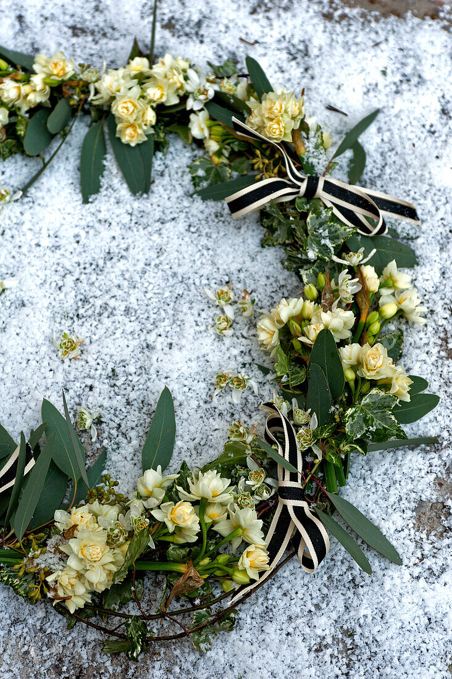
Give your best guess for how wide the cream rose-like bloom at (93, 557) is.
4.5 cm.

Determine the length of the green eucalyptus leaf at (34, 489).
9.6 cm.

